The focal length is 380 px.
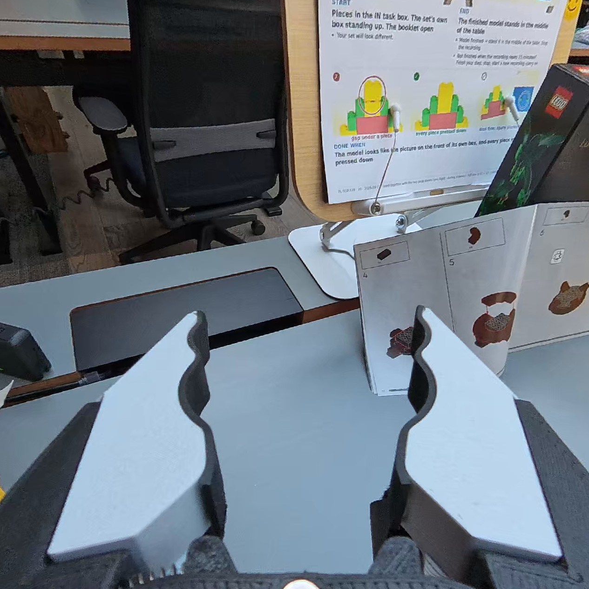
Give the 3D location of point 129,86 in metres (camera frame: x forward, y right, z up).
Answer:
(1.428, -0.554, 0.688)

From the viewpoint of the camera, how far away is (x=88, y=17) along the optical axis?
1.43 metres

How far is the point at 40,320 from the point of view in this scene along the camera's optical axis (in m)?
0.43

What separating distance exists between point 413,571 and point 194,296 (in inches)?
17.76

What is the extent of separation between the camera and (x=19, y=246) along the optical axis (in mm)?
1715

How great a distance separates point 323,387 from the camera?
1.274 feet

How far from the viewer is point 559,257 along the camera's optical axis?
1.344 feet

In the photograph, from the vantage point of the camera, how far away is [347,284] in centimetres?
51.1

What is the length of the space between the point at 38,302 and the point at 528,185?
544mm

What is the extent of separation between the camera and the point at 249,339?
45.7cm

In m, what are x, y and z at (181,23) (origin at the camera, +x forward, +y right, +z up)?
(0.952, -0.247, 0.592)

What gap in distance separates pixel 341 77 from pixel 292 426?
1.043ft

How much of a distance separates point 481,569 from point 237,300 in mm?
438

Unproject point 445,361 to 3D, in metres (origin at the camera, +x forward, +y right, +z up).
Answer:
(0.098, 0.041, -0.019)

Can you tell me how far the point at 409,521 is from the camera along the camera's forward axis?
0.214 feet

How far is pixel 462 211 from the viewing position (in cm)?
70.3

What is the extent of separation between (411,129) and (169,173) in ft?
3.13
